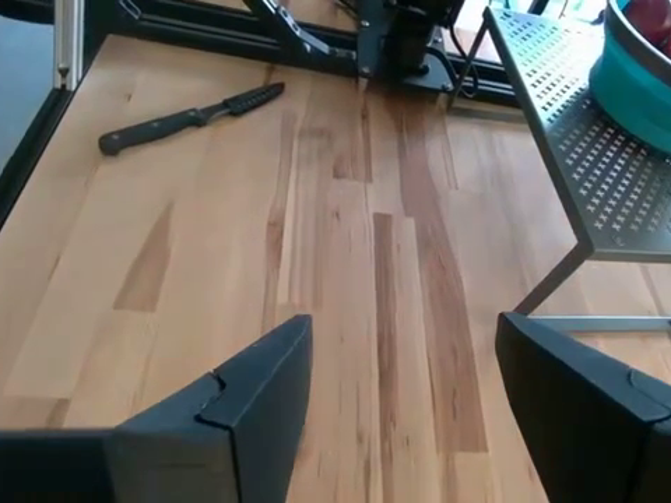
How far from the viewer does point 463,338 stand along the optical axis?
0.40 metres

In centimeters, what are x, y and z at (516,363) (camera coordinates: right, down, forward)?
(3.8, 2.4, 9.2)

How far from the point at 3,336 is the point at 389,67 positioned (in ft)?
1.59

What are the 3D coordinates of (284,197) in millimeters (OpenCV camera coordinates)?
(-50, -54, 460)

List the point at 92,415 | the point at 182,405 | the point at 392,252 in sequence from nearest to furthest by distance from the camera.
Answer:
1. the point at 182,405
2. the point at 92,415
3. the point at 392,252

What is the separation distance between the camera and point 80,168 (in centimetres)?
43.8

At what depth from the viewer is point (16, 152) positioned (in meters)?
0.44

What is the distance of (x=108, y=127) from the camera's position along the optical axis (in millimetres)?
472

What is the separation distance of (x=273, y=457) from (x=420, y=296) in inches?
14.00

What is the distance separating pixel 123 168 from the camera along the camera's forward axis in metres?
0.45

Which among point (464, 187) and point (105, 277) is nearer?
point (105, 277)

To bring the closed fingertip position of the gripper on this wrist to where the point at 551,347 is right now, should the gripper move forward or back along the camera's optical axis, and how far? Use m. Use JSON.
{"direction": "back", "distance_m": 0.027}

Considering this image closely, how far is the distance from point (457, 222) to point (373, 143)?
0.450ft

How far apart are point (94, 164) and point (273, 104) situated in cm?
20.2

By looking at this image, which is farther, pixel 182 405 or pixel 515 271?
pixel 515 271

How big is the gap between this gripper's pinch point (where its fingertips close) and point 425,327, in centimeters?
30.6

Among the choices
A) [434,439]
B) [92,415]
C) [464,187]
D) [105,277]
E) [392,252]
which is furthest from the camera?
[464,187]

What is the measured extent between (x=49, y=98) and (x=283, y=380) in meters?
0.52

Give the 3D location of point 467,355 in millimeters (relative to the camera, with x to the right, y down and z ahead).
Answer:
(118, 92, 394)

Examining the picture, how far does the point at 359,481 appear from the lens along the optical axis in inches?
12.78

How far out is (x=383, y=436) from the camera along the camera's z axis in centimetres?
34.5

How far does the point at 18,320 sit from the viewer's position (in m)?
0.35

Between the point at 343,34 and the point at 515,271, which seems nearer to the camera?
the point at 515,271

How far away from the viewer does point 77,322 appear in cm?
35.8

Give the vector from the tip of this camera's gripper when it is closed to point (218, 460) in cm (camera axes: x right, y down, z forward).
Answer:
(-3.3, 0.7, -5.2)

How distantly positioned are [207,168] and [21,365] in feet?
0.75

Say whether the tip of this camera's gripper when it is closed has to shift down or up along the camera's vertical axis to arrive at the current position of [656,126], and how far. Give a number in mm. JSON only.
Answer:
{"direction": "up", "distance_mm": 122}
